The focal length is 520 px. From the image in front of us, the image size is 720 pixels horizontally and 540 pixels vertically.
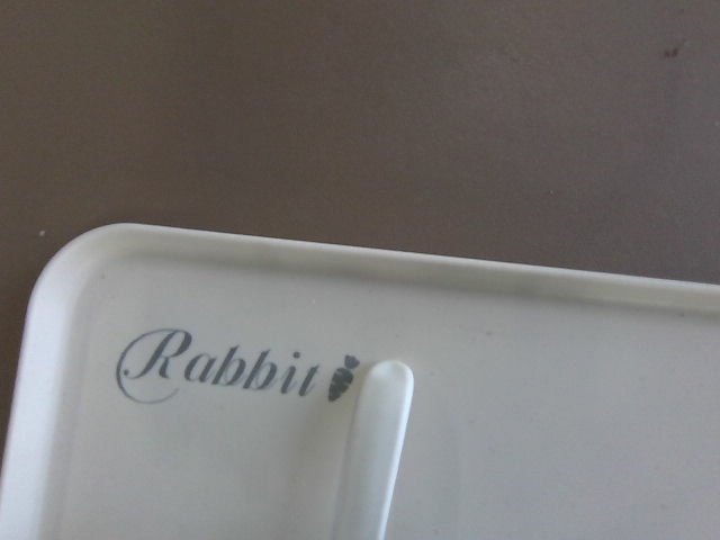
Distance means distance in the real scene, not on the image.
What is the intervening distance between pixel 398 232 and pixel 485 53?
0.074 metres

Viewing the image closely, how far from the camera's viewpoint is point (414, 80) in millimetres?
193

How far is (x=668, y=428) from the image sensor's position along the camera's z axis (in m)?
0.173

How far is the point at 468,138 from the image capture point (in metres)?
0.190

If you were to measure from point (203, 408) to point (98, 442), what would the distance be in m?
0.041

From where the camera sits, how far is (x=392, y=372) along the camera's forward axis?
7.17 inches

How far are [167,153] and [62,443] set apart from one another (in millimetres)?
114

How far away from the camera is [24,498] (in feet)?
0.603

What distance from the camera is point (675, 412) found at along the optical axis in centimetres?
17.3

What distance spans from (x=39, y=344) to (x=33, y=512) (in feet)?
0.197

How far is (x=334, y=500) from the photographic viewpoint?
18.0 cm

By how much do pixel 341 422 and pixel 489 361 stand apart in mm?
56

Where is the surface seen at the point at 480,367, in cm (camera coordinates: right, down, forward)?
(4.1, 3.4, 18.0)

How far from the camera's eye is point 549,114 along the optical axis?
18.8 centimetres

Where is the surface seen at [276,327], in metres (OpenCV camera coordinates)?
(-0.031, 0.021, 0.187)

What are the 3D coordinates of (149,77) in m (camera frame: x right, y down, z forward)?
(-0.083, -0.075, 0.203)

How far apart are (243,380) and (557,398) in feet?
0.359

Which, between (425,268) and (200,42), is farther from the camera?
(200,42)

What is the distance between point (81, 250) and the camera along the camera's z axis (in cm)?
18.6

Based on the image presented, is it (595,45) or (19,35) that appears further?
(19,35)
